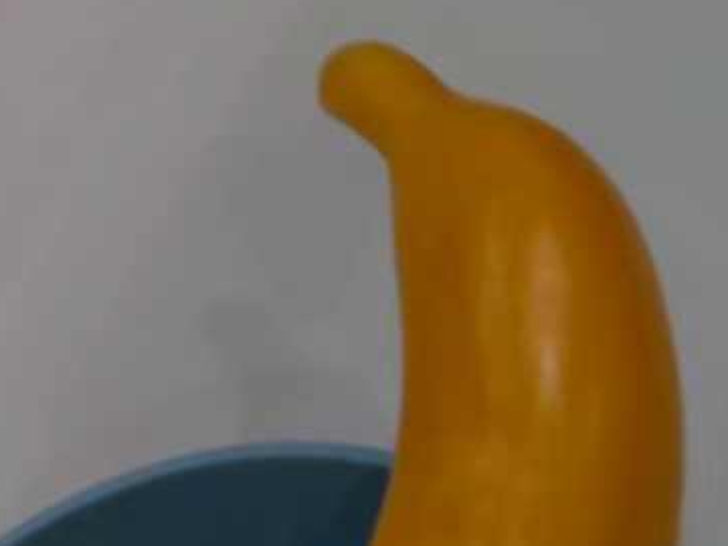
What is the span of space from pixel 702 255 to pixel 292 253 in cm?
10.4

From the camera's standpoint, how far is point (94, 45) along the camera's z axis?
388 mm

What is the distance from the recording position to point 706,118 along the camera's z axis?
12.47 inches

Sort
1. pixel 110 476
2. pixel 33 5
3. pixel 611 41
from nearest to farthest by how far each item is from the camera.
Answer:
pixel 110 476 < pixel 611 41 < pixel 33 5

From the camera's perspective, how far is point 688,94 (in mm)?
323

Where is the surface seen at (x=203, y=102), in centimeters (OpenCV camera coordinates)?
(-4.7, -5.0, 36.2)

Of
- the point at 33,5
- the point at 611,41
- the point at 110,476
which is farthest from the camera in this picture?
the point at 33,5

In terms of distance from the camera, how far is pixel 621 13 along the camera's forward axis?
1.139 feet

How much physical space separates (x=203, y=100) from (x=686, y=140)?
140mm

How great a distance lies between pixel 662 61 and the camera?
332 mm

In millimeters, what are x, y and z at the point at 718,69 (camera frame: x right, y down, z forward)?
(96, -55, 326)

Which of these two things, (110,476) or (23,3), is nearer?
(110,476)

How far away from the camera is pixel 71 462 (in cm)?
29.4

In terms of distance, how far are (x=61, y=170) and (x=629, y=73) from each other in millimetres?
163

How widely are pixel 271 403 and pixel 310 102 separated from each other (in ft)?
0.33

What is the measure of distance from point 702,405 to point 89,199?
0.18 meters

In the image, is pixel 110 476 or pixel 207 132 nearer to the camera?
pixel 110 476

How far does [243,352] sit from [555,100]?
0.11m

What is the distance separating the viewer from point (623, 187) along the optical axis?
1.012ft

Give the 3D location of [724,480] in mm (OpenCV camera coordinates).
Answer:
(76, 44, 255)

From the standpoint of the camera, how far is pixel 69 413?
302mm

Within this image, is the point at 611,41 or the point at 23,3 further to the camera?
the point at 23,3

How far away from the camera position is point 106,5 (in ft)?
1.31
